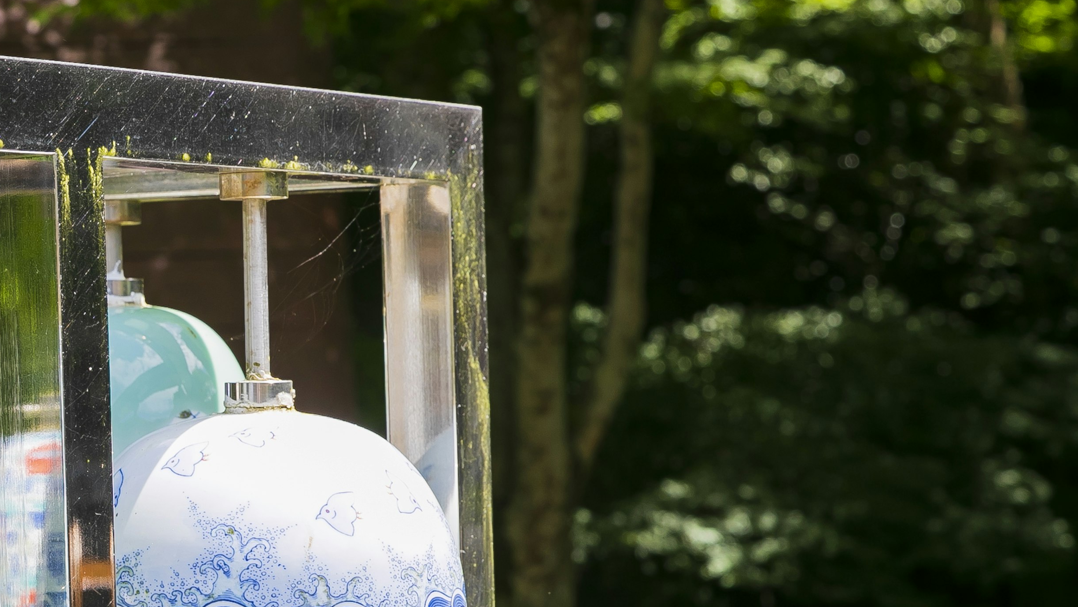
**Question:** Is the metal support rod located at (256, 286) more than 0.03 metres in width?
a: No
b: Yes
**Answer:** a

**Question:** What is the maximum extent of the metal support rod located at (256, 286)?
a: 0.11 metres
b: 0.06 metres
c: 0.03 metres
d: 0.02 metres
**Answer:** a

